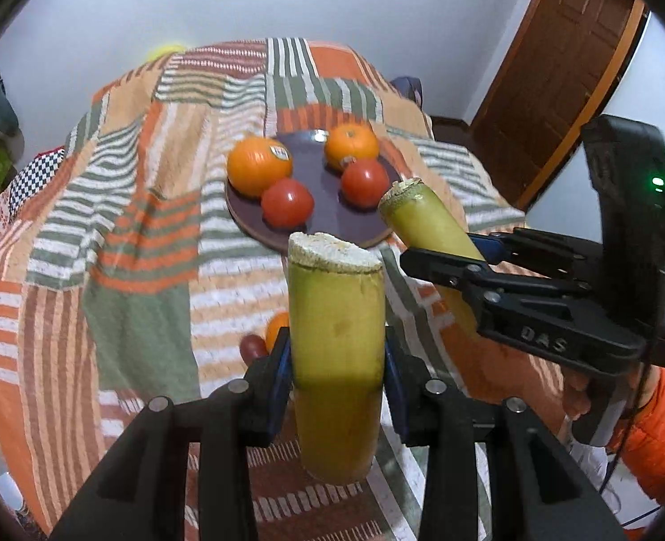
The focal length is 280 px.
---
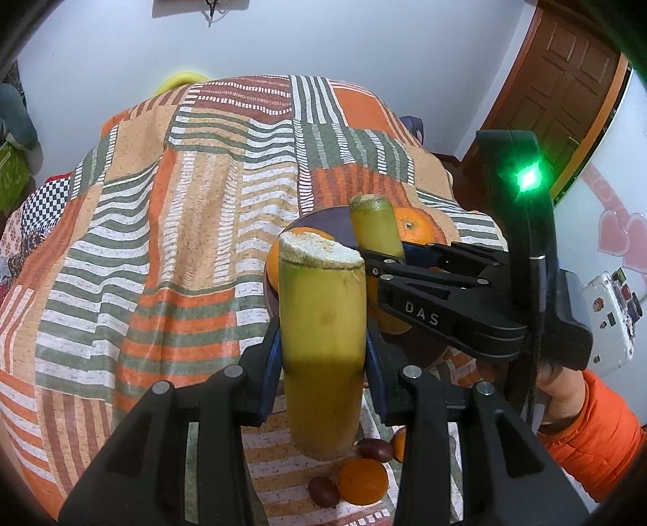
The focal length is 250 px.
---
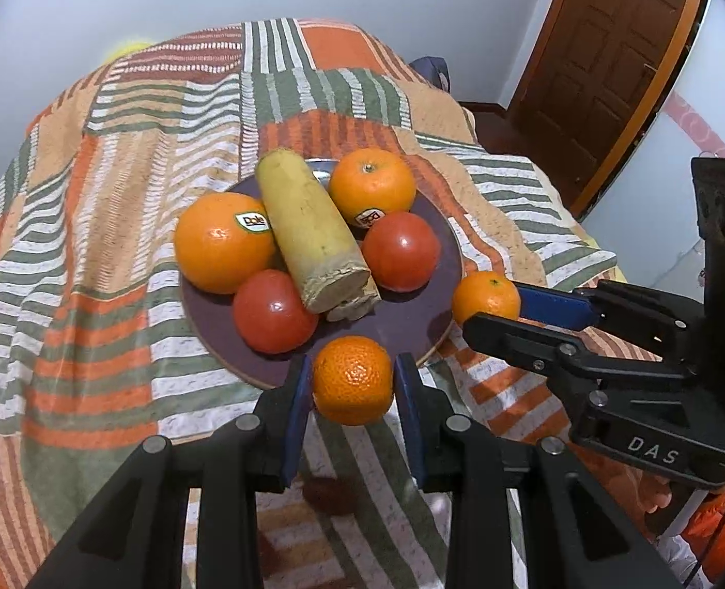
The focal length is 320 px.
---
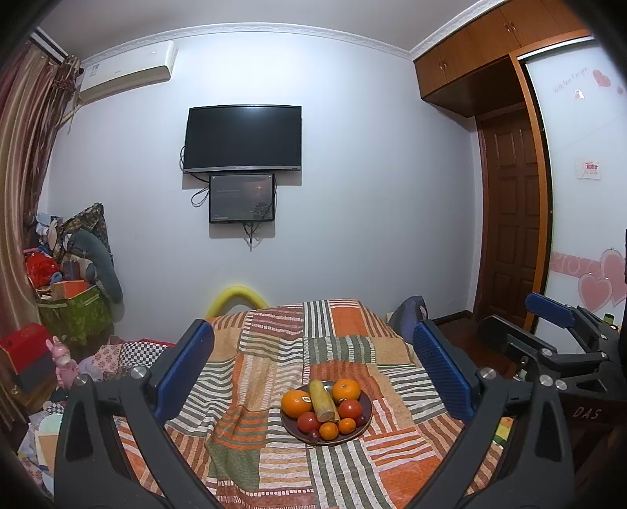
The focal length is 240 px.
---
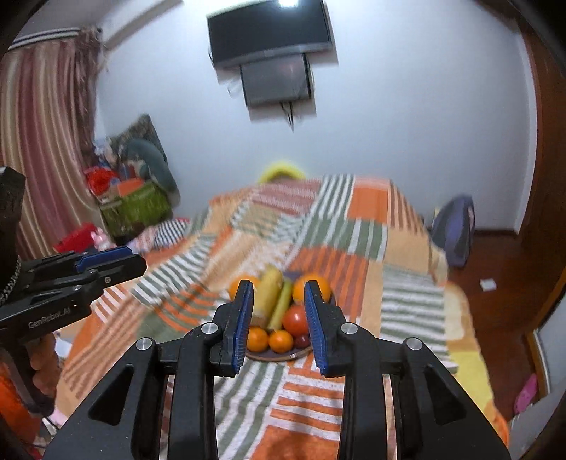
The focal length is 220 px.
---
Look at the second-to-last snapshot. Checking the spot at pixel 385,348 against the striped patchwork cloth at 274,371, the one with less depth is the striped patchwork cloth at 274,371.
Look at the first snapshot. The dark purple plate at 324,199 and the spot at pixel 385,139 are 17.8 cm apart.
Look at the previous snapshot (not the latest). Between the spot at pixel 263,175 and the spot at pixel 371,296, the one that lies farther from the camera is the spot at pixel 371,296.
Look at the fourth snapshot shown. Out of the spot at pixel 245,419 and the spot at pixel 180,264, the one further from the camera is the spot at pixel 180,264.
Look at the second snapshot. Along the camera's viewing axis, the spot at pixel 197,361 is 16.9 cm out.
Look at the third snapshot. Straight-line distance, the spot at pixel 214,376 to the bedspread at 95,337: 10.3 cm.
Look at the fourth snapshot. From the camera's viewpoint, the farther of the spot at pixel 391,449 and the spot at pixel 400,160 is the spot at pixel 400,160.
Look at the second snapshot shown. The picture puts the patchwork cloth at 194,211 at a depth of 22.7 cm.
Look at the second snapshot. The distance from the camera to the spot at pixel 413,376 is 7.3 cm.
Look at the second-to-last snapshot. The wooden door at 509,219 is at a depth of 154.0 cm.
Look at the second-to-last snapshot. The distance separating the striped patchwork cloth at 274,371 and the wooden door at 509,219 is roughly 209.8 cm.
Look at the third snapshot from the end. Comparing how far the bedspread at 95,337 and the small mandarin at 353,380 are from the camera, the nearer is the small mandarin.
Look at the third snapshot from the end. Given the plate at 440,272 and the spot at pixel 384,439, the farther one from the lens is the plate at 440,272.
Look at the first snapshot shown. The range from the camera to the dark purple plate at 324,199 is 28.3 cm.
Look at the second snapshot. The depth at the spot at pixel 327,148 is 35.8 cm.
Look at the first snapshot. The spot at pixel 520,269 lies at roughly 26.9 cm from the camera.
